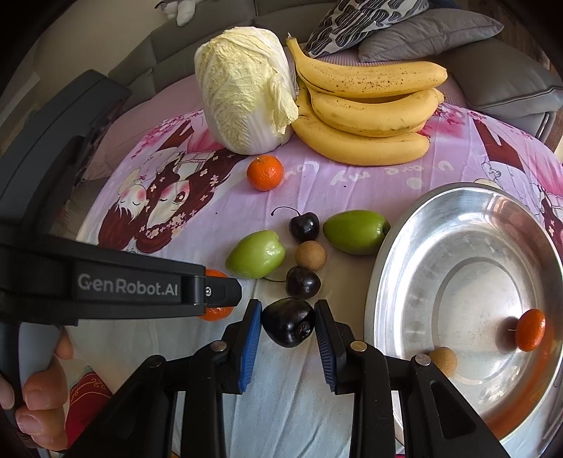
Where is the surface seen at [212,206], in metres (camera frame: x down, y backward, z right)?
(-0.051, -0.253, -0.091)

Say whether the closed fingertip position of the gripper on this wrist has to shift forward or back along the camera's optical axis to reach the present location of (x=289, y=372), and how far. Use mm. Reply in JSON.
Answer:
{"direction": "forward", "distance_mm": 23}

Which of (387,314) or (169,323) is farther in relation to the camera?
(169,323)

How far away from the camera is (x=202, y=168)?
297 millimetres

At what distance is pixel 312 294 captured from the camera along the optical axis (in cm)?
16.8

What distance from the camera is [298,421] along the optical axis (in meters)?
0.130

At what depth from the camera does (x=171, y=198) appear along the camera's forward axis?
0.292 m

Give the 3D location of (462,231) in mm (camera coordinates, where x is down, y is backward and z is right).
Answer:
(-16, -156, 170)

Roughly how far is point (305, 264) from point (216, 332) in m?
0.103

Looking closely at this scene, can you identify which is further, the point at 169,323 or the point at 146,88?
the point at 146,88

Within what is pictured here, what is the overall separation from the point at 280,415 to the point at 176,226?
247 millimetres

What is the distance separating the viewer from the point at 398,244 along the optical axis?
146mm

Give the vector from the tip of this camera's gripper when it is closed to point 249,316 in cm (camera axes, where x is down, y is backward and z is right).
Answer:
(-0.3, 2.9, -1.9)

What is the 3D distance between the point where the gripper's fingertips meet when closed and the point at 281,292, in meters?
0.056

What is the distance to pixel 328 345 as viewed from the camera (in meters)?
0.080

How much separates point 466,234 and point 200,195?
31.8cm

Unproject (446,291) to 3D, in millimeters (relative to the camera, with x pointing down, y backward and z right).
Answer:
(37, -144, 136)

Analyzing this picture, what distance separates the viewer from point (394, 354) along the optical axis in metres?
0.133

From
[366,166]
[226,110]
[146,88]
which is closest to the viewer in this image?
[226,110]

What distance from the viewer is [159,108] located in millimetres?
699

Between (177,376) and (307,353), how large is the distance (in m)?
0.114

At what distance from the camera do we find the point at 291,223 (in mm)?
195

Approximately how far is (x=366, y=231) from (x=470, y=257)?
0.368ft

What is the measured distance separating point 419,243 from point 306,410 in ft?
0.540

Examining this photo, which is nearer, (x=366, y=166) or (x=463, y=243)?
(x=463, y=243)

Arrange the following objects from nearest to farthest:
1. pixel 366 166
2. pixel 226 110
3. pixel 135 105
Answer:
pixel 226 110, pixel 366 166, pixel 135 105

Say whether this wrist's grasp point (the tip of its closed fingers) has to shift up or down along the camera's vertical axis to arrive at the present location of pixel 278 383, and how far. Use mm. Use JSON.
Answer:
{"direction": "down", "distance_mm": 71}
